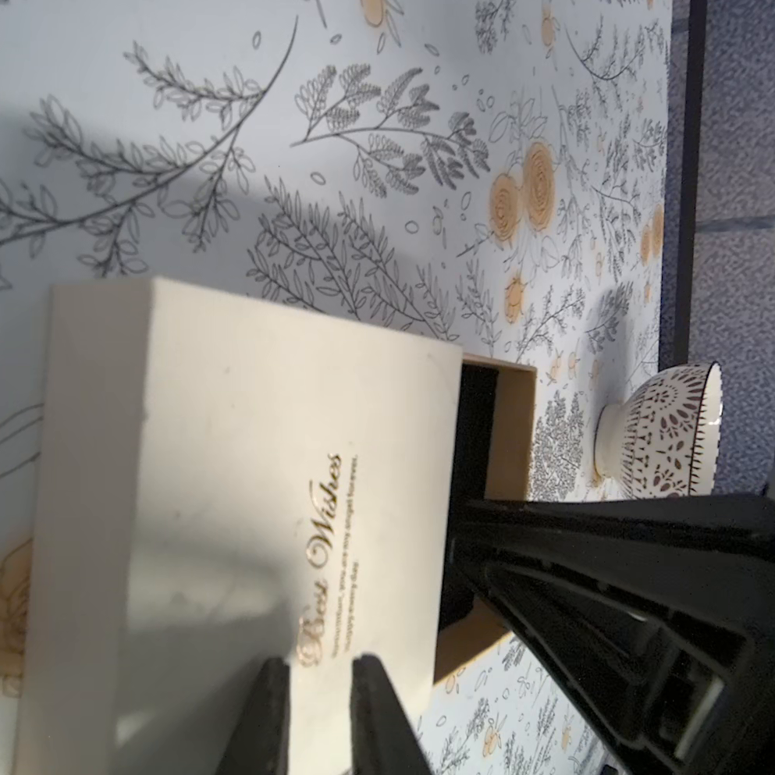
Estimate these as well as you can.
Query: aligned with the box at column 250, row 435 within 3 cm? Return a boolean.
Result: false
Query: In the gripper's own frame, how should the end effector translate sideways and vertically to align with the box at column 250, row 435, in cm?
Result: 1.0 cm left and 4.3 cm up
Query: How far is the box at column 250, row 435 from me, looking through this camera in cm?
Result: ~8.4 cm
